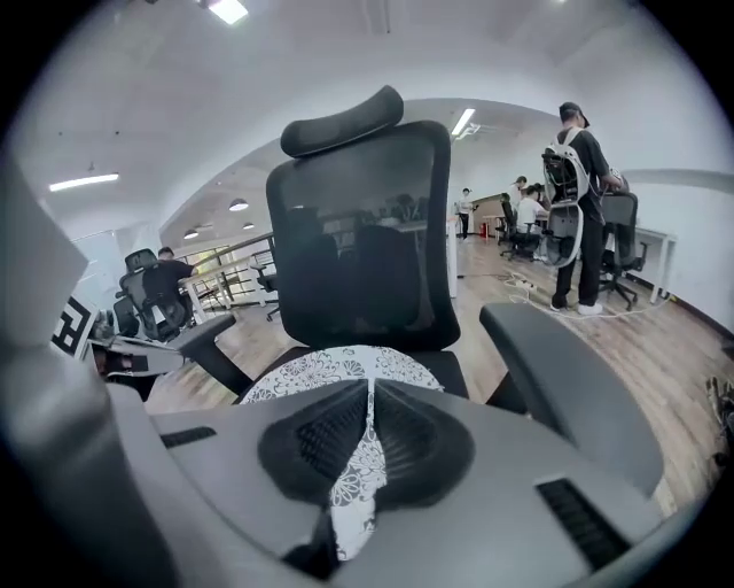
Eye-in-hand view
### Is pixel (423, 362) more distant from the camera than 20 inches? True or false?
False

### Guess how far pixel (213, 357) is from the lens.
Around 11.7 inches

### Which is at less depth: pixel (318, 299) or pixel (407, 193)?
Pixel (407, 193)

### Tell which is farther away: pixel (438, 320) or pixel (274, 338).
Pixel (274, 338)

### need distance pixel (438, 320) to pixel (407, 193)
Around 11.2 inches

